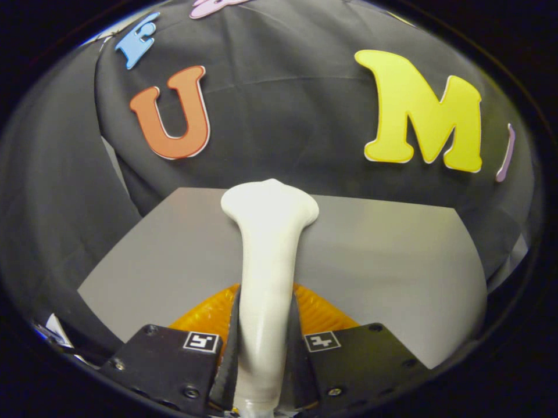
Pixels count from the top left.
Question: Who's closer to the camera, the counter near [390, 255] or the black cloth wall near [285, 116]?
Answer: The counter

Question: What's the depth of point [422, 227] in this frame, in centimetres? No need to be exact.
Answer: Roughly 16 centimetres

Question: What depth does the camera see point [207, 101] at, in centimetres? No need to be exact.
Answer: Roughly 35 centimetres

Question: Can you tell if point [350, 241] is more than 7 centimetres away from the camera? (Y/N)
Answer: Y

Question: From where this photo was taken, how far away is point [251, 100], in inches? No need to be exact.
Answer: Roughly 13 inches

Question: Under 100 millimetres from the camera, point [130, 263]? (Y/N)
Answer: N

